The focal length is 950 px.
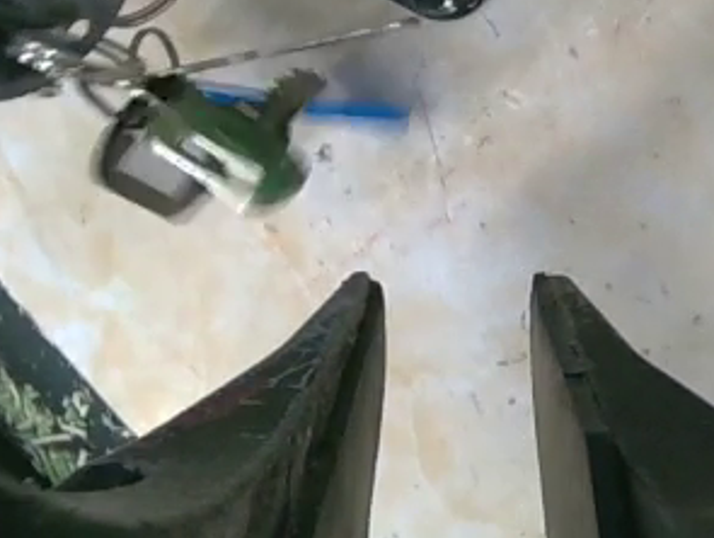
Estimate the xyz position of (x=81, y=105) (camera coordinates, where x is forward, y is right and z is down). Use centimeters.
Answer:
(22.5, -6.3, -3.8)

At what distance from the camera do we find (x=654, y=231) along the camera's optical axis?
0.187 m

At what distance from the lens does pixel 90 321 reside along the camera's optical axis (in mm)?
239

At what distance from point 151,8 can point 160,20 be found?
1.2cm

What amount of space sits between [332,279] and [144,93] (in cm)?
7.8

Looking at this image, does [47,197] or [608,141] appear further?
[47,197]

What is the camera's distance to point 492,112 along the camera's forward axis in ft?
0.633

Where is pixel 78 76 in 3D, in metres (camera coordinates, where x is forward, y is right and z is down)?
(0.143, -0.040, -0.028)

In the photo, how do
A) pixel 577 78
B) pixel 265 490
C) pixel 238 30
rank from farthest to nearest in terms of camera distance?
pixel 238 30, pixel 577 78, pixel 265 490

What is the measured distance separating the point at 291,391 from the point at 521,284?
0.359 ft

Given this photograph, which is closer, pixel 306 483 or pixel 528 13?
pixel 306 483

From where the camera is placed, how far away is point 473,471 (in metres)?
0.214

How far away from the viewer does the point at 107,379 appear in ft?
0.791

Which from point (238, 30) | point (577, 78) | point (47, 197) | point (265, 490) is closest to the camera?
point (265, 490)

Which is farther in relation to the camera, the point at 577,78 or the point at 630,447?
the point at 577,78

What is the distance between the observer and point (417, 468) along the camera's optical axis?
21.9cm

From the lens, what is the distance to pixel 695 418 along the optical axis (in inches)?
3.43

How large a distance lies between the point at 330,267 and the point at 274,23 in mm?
55

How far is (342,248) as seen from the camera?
0.695 feet

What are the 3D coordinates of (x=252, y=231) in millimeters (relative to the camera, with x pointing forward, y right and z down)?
(218, -23, -9)

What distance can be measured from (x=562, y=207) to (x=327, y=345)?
9.4cm

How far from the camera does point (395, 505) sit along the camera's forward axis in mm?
223

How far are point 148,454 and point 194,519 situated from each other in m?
0.034
